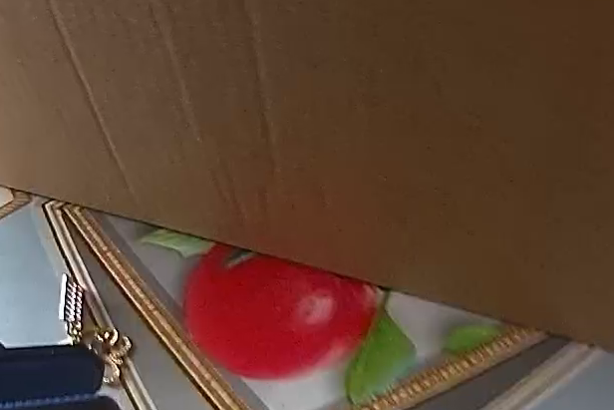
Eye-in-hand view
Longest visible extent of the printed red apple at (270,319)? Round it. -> Approx. 5 centimetres.
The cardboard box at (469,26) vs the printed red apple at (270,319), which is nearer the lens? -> The cardboard box.
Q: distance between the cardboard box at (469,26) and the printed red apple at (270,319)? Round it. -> Approx. 9 centimetres.
